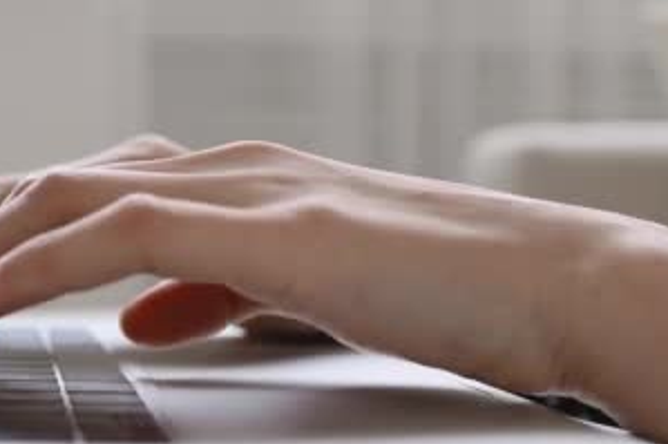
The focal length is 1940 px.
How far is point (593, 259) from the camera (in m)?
0.40
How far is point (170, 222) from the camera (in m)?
0.38
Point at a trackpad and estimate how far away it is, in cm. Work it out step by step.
Position in the image: (316, 396)
Edges: (141, 387), (557, 418)
Apparent size = sqrt((557 - 141)**2 + (418 - 387)**2) = 417 px
Actual size ~ 8.8 cm
Distance = focal length * actual size / apparent size = 1940 * 8.8 / 417 = 40.9 cm
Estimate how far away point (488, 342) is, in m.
0.40
